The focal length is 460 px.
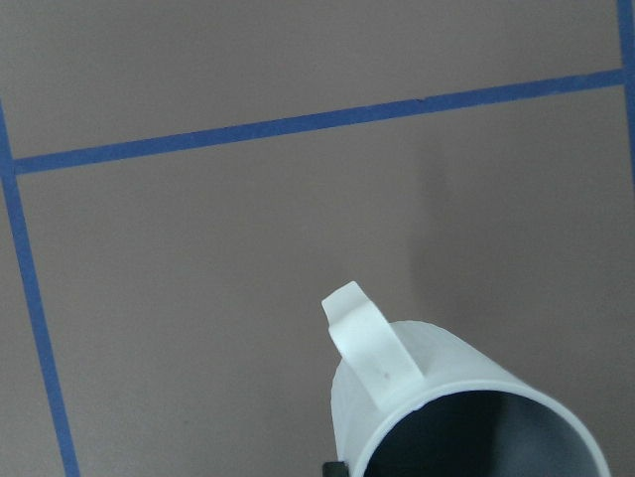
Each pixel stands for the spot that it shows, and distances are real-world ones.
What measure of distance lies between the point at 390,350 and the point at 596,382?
0.706ft

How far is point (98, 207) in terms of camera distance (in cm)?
29.7

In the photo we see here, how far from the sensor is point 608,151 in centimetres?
29.4

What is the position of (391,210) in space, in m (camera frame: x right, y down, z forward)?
(0.047, -0.020, 0.298)

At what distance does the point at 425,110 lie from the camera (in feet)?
0.956

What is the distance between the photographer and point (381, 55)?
288mm

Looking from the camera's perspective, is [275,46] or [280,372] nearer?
[275,46]

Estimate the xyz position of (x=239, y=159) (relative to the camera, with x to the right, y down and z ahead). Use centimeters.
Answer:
(-5.0, -5.2, 29.4)

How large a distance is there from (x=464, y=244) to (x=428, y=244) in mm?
24

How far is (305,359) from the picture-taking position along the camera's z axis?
308 millimetres

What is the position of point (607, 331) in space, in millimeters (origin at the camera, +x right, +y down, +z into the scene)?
(193, 60, 306)

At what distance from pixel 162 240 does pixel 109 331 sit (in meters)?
0.070

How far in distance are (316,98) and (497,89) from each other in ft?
0.375

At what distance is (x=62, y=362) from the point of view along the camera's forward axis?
0.307 m

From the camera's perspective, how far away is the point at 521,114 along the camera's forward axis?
29.2 centimetres

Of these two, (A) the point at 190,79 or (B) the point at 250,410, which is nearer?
(A) the point at 190,79

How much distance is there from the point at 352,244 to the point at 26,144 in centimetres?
21.8

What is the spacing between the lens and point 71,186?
11.62 inches

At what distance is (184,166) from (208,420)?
17.0 centimetres

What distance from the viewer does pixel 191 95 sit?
0.951 ft
